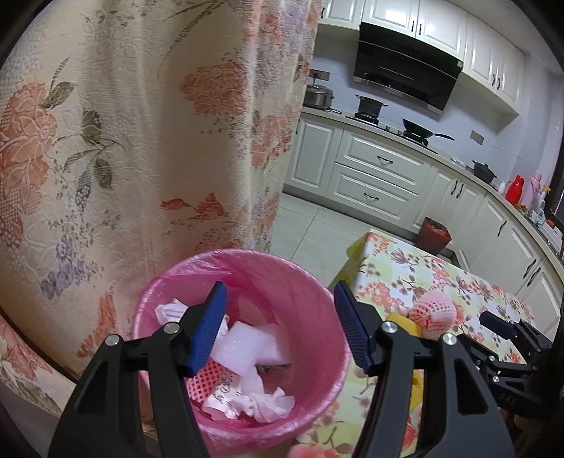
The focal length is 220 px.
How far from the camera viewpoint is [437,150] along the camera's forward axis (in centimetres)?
144.6

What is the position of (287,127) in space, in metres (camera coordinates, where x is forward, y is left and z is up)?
(0.466, -0.017, 0.245)

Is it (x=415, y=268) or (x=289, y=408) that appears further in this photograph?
(x=415, y=268)

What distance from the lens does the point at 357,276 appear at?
1.337 ft

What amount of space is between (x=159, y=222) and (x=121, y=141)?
0.382ft

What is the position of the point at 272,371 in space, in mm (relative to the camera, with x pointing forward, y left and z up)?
(325, 15, -244)

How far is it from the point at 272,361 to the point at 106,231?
0.285 meters

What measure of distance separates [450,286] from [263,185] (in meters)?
0.521

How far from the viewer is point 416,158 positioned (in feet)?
4.353

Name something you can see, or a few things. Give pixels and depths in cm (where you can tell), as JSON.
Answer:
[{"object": "small red bin", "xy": [434, 234], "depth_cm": 134.4}, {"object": "foam net", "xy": [432, 314]}, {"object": "floral curtain", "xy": [123, 141], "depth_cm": 14.6}, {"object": "pink-lined trash bin", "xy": [300, 282], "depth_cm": 28.6}]

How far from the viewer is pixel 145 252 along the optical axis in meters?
0.226

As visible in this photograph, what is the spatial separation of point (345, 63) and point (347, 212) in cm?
146.9

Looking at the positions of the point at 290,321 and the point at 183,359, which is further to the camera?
the point at 290,321

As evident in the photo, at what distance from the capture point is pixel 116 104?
11.9 centimetres

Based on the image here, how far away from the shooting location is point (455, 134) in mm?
1427

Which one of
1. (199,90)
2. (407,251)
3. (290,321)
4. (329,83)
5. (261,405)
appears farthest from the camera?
(329,83)

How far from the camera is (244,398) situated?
0.223 m

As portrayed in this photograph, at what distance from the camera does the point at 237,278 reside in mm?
303
